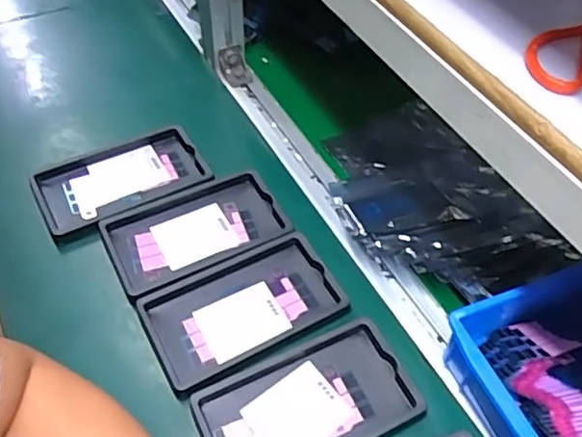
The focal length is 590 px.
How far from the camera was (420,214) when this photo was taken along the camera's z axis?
551mm

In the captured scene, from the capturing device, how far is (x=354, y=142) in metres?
0.65

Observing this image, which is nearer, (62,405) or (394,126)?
(62,405)

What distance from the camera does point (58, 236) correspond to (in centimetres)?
54.7

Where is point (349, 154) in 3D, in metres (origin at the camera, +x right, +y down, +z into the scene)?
(0.064, -0.069, 0.633)

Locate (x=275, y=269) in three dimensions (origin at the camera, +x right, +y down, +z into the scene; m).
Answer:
(-0.014, 0.046, 0.530)

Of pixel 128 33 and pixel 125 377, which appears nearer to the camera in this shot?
pixel 125 377

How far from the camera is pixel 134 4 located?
0.78 meters

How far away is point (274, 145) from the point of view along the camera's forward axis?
657mm

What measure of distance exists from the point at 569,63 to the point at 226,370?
0.34 meters

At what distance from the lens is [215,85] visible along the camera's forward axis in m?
0.70

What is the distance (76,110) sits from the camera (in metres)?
0.67

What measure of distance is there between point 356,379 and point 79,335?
23.1 centimetres

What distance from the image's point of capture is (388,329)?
0.51 meters

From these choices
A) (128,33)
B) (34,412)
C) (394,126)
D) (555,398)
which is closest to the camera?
(34,412)

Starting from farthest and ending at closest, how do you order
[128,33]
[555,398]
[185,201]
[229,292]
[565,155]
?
[128,33] → [185,201] → [229,292] → [555,398] → [565,155]

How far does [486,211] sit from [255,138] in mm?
257

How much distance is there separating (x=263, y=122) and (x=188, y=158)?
11.2 cm

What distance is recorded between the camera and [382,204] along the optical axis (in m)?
0.56

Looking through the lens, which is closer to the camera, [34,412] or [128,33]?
[34,412]

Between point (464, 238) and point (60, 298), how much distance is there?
1.180 feet

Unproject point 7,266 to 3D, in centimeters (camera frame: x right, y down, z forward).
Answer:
(-25.2, 4.2, 53.9)

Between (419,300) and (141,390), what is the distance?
0.25 metres
